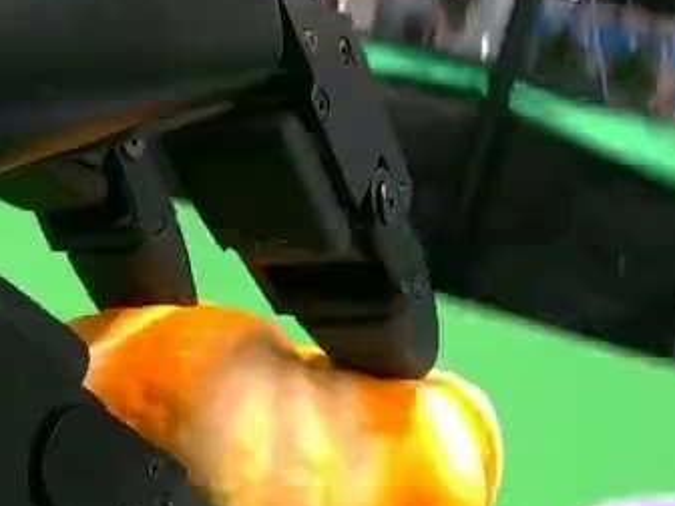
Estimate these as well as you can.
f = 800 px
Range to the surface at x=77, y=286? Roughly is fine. 0.34 metres
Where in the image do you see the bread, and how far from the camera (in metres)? x=308, y=462, 0.13 metres
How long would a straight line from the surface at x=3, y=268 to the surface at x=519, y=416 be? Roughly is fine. 0.23 metres
